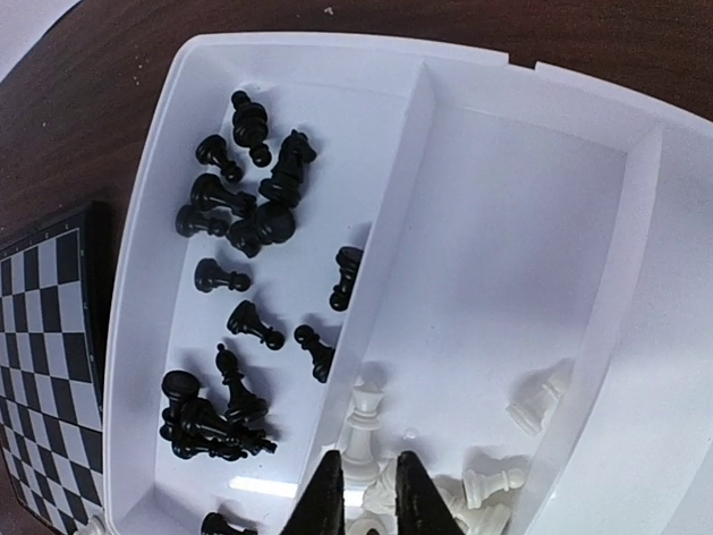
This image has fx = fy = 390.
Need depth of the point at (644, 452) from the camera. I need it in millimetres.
111

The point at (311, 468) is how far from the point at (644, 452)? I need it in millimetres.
132

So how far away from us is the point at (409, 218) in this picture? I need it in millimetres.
143

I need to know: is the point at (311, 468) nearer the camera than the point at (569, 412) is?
No.

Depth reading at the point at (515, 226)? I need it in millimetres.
131

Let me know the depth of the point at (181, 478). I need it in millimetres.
182

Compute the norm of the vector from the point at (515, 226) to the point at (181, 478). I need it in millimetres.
214

